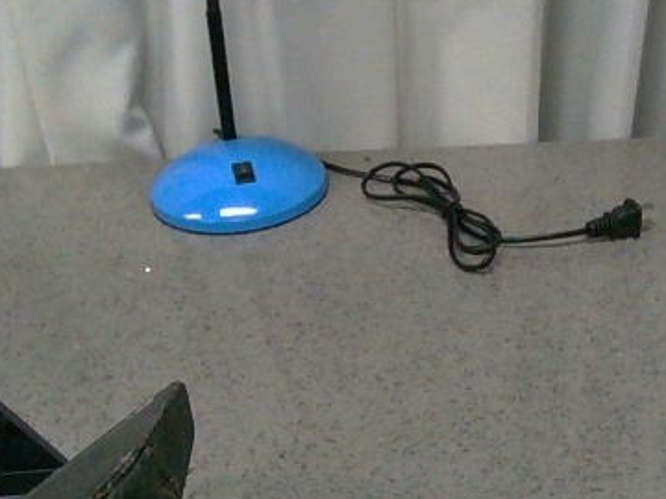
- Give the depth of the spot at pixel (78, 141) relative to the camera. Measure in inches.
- 26.4 inches
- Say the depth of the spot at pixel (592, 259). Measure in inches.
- 19.2 inches
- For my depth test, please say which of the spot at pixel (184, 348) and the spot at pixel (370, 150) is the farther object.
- the spot at pixel (370, 150)
